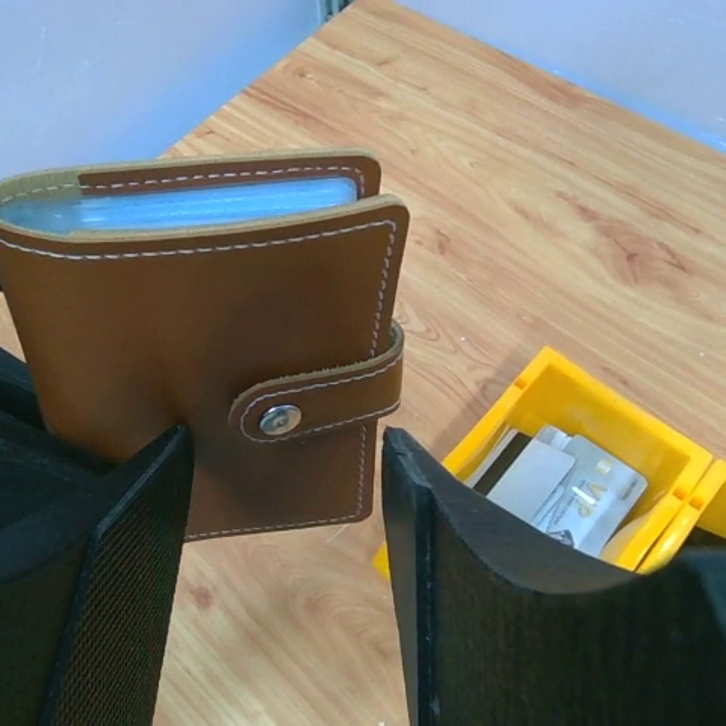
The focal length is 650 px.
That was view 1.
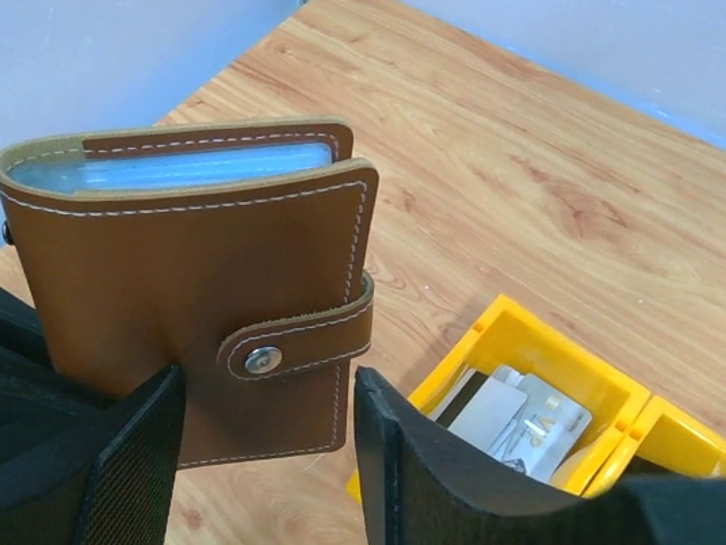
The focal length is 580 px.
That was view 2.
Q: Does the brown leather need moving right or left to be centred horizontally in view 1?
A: right
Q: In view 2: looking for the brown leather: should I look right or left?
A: left
